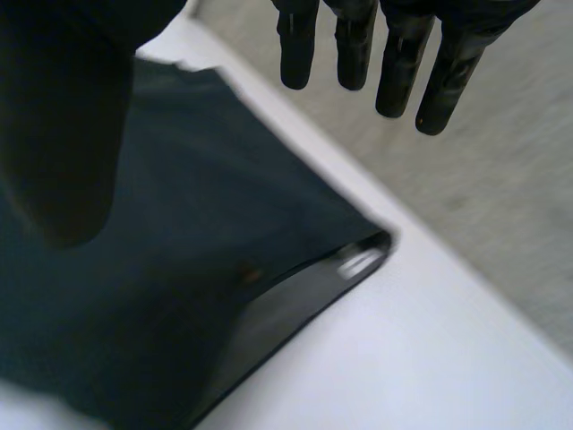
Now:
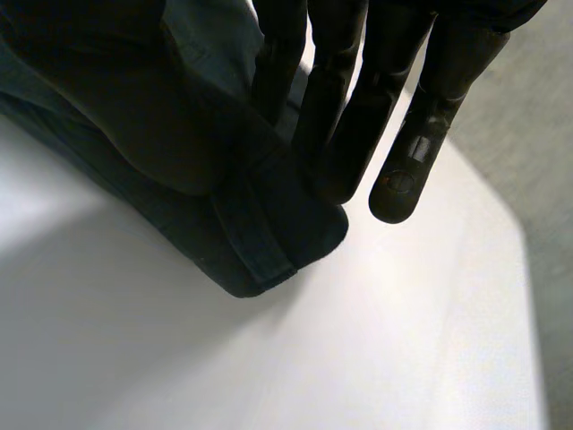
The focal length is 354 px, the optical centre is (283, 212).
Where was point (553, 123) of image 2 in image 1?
out of view
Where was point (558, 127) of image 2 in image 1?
out of view
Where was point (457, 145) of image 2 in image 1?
[555, 343]
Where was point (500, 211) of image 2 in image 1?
out of view
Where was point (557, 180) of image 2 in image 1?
out of view
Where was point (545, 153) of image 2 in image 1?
out of view
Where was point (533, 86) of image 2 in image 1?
out of view
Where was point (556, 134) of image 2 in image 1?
out of view
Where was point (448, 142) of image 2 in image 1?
[544, 343]
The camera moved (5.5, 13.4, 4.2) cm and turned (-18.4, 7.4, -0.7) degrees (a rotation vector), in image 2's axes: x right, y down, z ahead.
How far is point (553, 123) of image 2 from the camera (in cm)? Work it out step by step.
Match in image 1: out of view, so can't triangulate
Depth by eye: about 53.3 cm
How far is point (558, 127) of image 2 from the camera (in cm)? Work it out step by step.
Match in image 1: out of view, so can't triangulate
Depth by eye: about 53.2 cm
